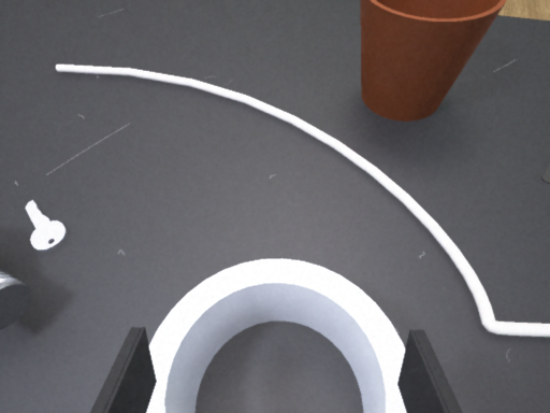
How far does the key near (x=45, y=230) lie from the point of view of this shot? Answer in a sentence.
The z-distance from the camera to the key near (x=45, y=230) is 0.22 metres.
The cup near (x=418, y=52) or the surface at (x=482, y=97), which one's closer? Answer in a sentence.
Between the surface at (x=482, y=97) and the cup near (x=418, y=52), the one closer to the camera is the cup near (x=418, y=52).
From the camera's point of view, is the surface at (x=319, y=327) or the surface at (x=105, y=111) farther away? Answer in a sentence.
Given the surface at (x=105, y=111) and the surface at (x=319, y=327), the farther one from the lens is the surface at (x=105, y=111).
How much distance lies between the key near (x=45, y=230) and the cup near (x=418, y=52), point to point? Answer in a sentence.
The real-world distance between the key near (x=45, y=230) and the cup near (x=418, y=52) is approximately 0.25 metres.
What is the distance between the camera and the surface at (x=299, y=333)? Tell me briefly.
The surface at (x=299, y=333) sits 0.18 metres from the camera.
